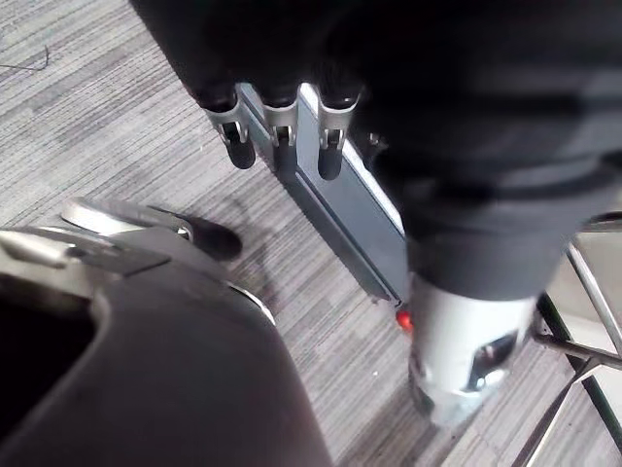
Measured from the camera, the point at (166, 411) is 0.079 m away.
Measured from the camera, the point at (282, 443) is 0.102 m away.
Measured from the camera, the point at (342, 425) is 0.631 m away.
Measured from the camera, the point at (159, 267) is 0.157 m away.
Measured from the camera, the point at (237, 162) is 0.174 m away.
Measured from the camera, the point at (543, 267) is 0.073 m away.
